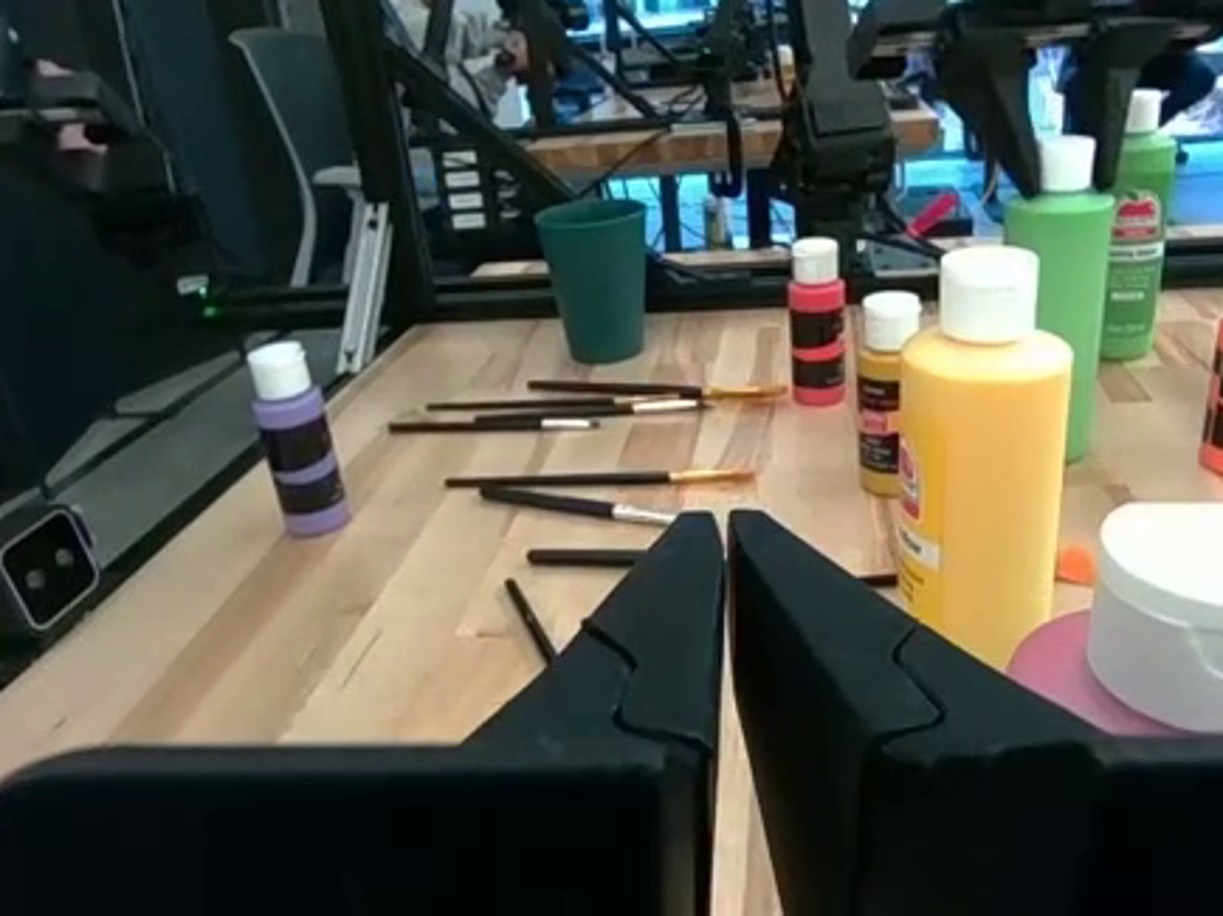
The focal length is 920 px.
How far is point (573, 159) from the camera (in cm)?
177.4
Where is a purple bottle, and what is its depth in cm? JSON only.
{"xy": [291, 404], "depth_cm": 45.7}
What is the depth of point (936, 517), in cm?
28.0
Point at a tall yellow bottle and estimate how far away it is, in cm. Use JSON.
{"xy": [984, 367], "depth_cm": 25.9}
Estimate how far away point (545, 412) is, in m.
0.602
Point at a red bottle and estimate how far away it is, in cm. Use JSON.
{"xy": [815, 291], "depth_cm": 54.7}
